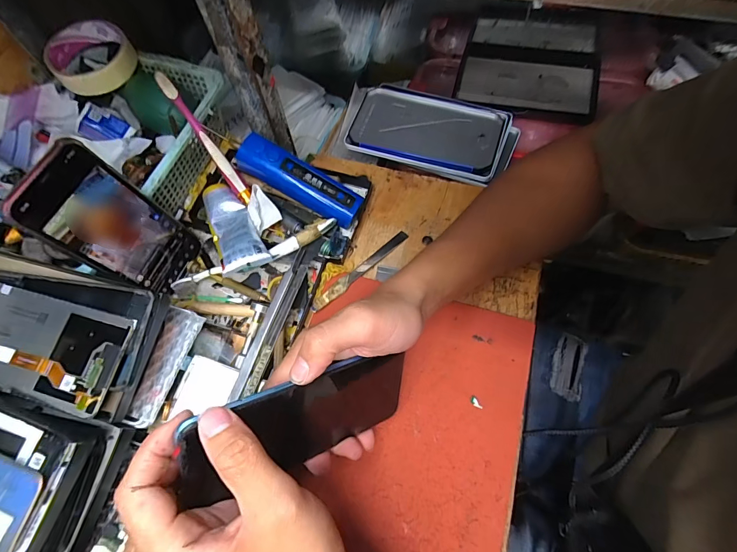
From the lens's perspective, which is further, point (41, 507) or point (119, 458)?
point (119, 458)

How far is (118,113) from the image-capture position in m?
0.434

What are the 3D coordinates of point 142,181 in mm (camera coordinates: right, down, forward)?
(-223, -93, 366)

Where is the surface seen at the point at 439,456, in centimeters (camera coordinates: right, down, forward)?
(5.9, 14.8, 30.4)

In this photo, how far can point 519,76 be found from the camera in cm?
49.9

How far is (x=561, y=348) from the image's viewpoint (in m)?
0.495

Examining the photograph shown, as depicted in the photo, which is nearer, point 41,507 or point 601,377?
point 41,507

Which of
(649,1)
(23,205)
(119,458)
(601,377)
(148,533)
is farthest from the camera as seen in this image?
(601,377)

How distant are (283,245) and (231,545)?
0.248m

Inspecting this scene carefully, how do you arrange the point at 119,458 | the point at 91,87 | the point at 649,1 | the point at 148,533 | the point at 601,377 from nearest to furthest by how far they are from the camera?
1. the point at 148,533
2. the point at 649,1
3. the point at 119,458
4. the point at 91,87
5. the point at 601,377

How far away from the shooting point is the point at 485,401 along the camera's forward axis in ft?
1.046

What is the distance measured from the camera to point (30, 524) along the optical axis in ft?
0.752

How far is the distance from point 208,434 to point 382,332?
113 mm

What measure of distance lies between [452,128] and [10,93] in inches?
18.65

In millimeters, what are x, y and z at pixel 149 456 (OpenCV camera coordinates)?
(-114, 94, 193)

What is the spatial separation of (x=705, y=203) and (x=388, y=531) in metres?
0.334

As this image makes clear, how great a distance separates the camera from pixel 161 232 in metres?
0.351

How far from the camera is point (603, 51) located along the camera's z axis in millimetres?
473

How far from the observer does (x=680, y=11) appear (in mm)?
229

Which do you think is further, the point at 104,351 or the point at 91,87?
the point at 91,87

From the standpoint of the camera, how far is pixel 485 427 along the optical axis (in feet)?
1.019

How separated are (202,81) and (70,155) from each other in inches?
7.60

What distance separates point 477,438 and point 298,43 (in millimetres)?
654
